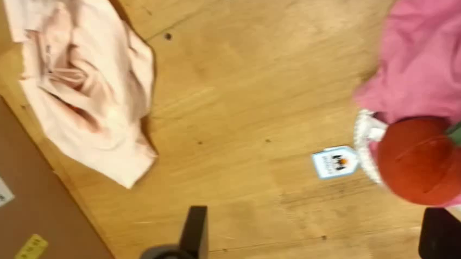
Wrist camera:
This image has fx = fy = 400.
### Check whether the width of the white paper tag at pixel (334, 162) is under 10 centimeters.
A: No B: Yes
B: Yes

### the depth at the peach shirt at pixel (92, 82)?
A: 220 centimeters B: 477 centimeters C: 102 centimeters D: 47 centimeters
D: 47 centimeters

